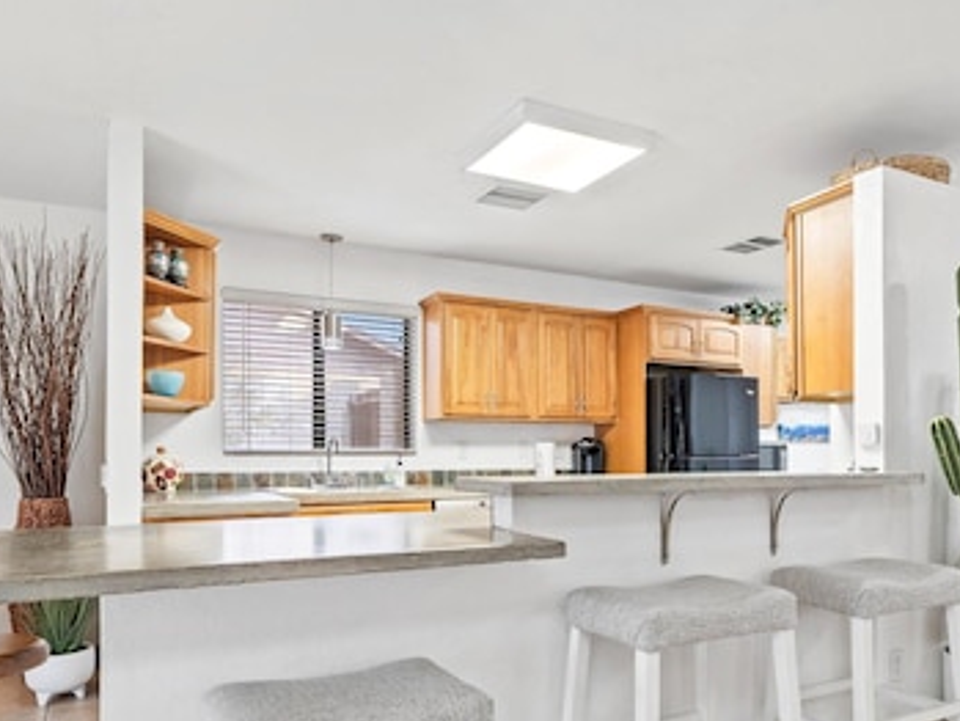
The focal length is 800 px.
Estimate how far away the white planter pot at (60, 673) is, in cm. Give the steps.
Endpoints: (23, 682), (96, 664)
True span ≈ 32.9 cm
Span in the image = √((96 − 23)² + (682 − 664)²) = 75 px
Depth = focal length × true span ÷ span in the image = 800 × 32.9 ÷ 75 = 350.9 cm
